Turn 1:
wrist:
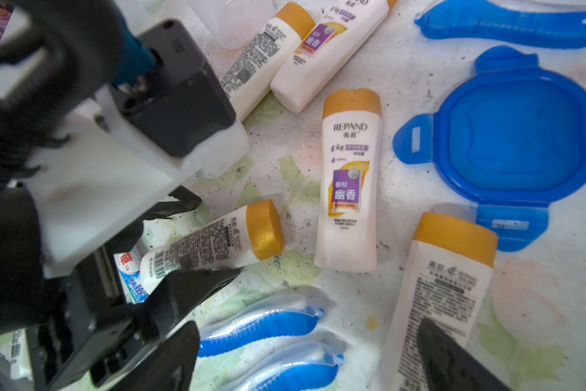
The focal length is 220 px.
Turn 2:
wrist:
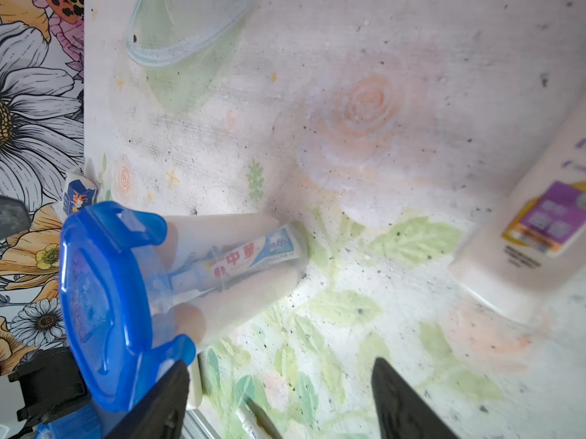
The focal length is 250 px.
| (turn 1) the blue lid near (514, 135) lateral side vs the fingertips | right |
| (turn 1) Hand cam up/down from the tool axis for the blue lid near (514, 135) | up |
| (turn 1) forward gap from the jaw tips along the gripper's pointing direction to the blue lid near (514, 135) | 0.077 m |
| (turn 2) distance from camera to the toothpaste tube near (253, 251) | 0.176 m |
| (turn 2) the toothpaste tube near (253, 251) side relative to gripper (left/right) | left |
